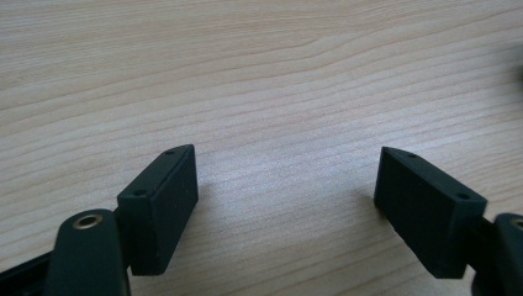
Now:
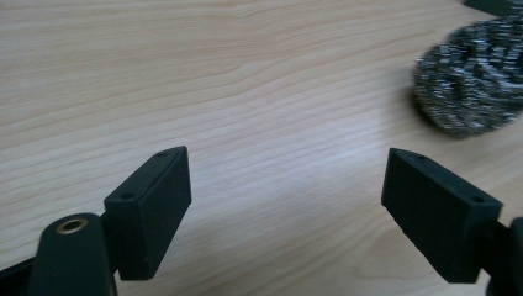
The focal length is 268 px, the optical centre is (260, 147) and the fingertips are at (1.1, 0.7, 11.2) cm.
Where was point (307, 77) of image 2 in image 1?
[395, 52]
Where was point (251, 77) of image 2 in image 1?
[330, 50]
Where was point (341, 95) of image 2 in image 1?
[437, 73]
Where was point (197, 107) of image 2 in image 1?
[271, 81]
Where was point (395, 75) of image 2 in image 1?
[504, 52]
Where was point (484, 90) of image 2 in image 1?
out of view
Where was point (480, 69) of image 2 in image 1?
out of view
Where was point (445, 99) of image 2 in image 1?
out of view
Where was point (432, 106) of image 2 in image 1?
out of view
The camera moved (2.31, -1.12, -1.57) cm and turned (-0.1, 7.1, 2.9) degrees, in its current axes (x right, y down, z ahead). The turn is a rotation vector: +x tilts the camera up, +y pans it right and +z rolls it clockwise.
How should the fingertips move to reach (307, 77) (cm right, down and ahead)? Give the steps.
Same point in image 1: (395, 52)
Lens distortion: small
Corrected for the turn = (395, 52) rotated by (0.1, -7.1, -2.9) degrees = (351, 51)
Disparity in x = 351 − 307 = 44 px
Pixels from centre = 351 − 260 = 91 px
Depth = (focal length × move right − pixels from centre × move ahead) / disparity = (268 × 2.31 − 91 × (-1.57)) / 44 = (619.08 − (-142.87)) / 44 = 761.95 / 44 = 17.3 cm
Right of the camera = (x − centre x) × depth / focal length = (307 − 260) × 17.3 / 268 = 3.0 cm
Down from the camera = (y − centre y) × depth / focal length = (77 − 147) × 17.3 / 268 = -4.5 cm
From the fingertips = (right, down, depth) − fingertips = (3.0, -4.5, 17.3) − (1.1, 0.7, 11.2) = (1.9, -5.2, 6.1) cm
If I closed now, would that point be between the fingertips? no
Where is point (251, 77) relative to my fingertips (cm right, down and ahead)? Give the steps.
Same point in image 1: (330, 50)
Lens distortion: small
Corrected for the turn = (330, 50) rotated by (0.1, -7.1, -2.9) degrees = (291, 49)
Disparity in x = 291 − 251 = 40 px
Pixels from centre = 291 − 260 = 31 px
Depth = (focal length × move right − pixels from centre × move ahead) / disparity = (268 × 2.31 − 31 × (-1.57)) / 40 = (619.08 − (-48.67)) / 40 = 667.75 / 40 = 16.7 cm
Right of the camera = (x − centre x) × depth / focal length = (251 − 260) × 16.7 / 268 = -0.6 cm
Down from the camera = (y − centre y) × depth / focal length = (77 − 147) × 16.7 / 268 = -4.4 cm
From the fingertips = (right, down, depth) − fingertips = (-0.6, -4.4, 16.7) − (1.1, 0.7, 11.2) = (-1.7, -5.1, 5.5) cm
If I closed now, would that point be between the fingertips? no
